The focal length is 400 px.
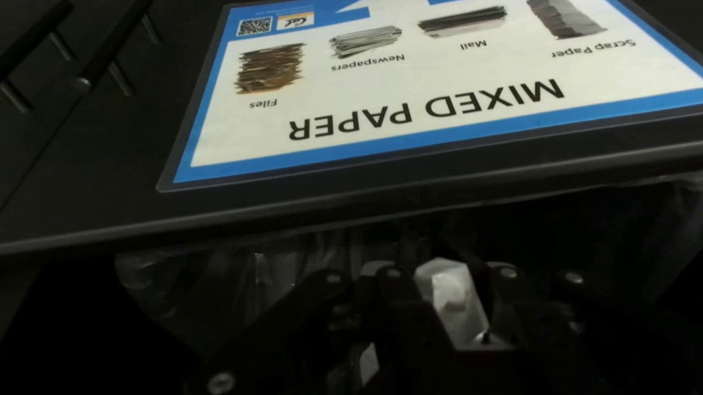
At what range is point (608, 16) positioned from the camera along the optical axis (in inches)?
10.72

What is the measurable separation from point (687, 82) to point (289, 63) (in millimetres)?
241

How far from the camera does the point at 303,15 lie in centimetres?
34.3

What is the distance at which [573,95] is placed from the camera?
0.733ft

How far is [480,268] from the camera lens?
0.469 ft

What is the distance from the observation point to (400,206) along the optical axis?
0.661 ft

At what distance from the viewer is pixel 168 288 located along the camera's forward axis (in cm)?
28.5

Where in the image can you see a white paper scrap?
[455,299]

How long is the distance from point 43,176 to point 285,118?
149mm

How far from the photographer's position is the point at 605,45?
25.1cm

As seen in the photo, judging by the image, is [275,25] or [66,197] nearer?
[66,197]

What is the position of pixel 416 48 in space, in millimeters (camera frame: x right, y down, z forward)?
(44, -106, 281)

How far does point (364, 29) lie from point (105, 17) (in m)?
0.284

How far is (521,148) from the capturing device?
0.201 metres

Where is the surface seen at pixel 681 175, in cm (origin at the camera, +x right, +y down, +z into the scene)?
(17.6, -1.3, 21.6)

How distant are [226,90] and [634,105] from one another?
24.5cm

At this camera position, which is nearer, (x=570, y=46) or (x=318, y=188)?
(x=318, y=188)

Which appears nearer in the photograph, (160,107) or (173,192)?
(173,192)
